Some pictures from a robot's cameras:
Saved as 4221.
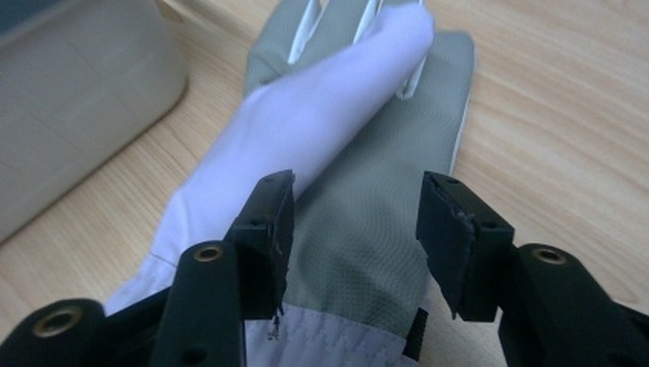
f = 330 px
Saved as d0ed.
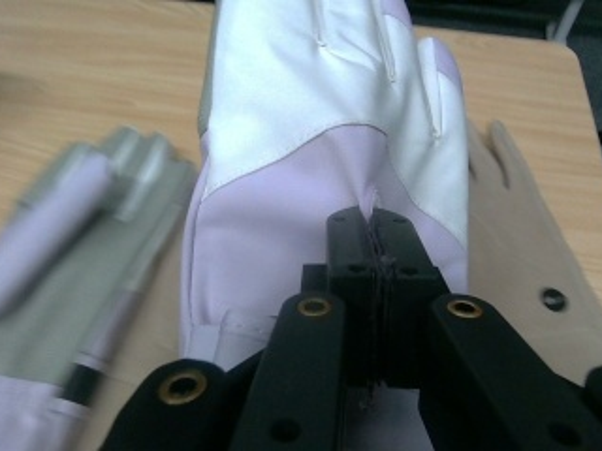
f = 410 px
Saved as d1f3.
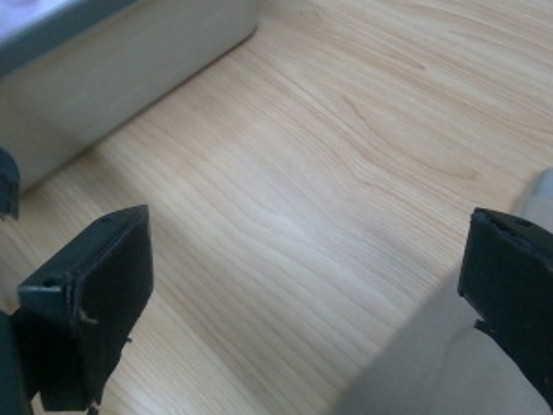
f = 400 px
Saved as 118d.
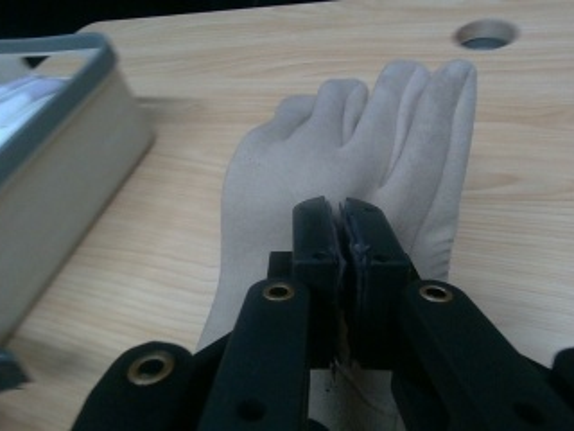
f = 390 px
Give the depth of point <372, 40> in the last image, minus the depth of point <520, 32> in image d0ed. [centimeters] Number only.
-121.4
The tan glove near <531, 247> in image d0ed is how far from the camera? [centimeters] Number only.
23.6
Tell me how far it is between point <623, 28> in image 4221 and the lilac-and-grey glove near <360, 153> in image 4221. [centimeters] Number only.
19.3
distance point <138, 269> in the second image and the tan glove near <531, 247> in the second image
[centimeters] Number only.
22.8
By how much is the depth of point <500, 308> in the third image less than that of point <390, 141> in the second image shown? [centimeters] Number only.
5.8
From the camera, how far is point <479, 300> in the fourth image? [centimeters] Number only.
19.3
